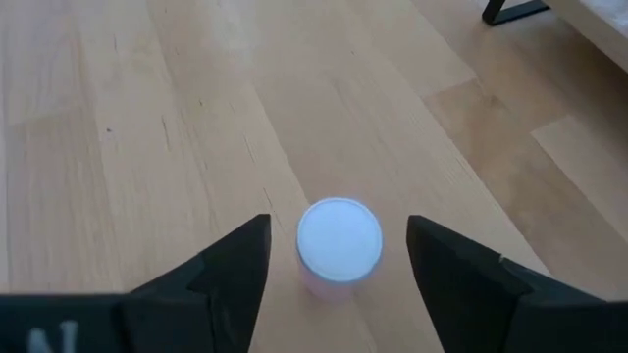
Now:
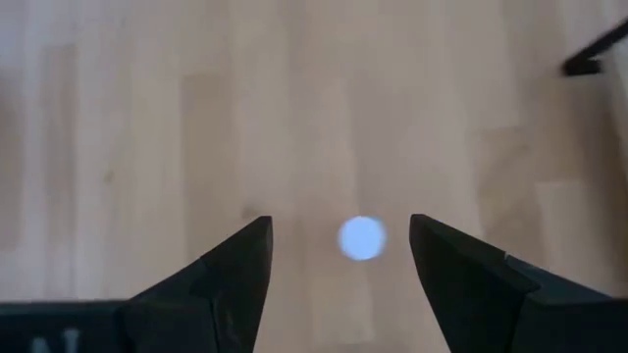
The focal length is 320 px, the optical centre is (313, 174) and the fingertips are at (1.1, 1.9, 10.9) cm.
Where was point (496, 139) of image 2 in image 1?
[454, 98]
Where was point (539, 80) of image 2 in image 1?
[467, 35]
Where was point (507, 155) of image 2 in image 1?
[477, 110]
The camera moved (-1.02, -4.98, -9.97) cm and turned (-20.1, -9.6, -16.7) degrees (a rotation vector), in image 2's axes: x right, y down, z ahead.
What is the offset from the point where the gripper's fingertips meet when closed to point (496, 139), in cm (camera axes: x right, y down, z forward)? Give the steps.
Match in image 1: (454, 98)
Lens distortion: small
With the camera's turn undone = (454, 98) rotated by (20.1, 9.6, 16.7) degrees = (591, 16)
Parallax in y = 16 - 139 = -123 px
Pixels from centre = 16 - 174 = -158 px
Depth = (focal length * move down - pixels from centre * move ahead) / parallax = (320 * (-4.98) - (-158) * (-9.97)) / (-123) = (-1593.6 - 1575.26) / (-123) = -3168.86 / (-123) = 25.8 cm
Right of the camera = (x - centre x) * depth / focal length = (496 - 313) * 25.8 / 320 = 14.8 cm
Down from the camera = (y - centre y) * depth / focal length = (139 - 174) * 25.8 / 320 = -2.8 cm
Offset = (right, down, depth) - fingertips = (14.8, -2.8, 25.8) - (1.1, 1.9, 10.9) = (13.7, -4.7, 14.9) cm
Between the fingers? no
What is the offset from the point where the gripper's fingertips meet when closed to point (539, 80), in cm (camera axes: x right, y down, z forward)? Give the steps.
Match in image 1: (467, 35)
Lens distortion: small
With the camera's turn undone = (467, 35) rotated by (20.1, 9.6, 16.7) degrees = (659, -74)
Parallax in y = -74 - 80 = -154 px
Pixels from centre = -74 - 174 = -248 px
Depth = (focal length * move down - pixels from centre * move ahead) / parallax = (320 * (-4.98) - (-248) * (-9.97)) / (-154) = (-1593.6 - 2472.56) / (-154) = -4066.16 / (-154) = 26.4 cm
Right of the camera ≈ 18.8 cm
Down from the camera ≈ -7.8 cm
Offset = (right, down, depth) - fingertips = (18.8, -7.8, 26.4) - (1.1, 1.9, 10.9) = (17.7, -9.7, 15.5) cm
Between the fingers? no
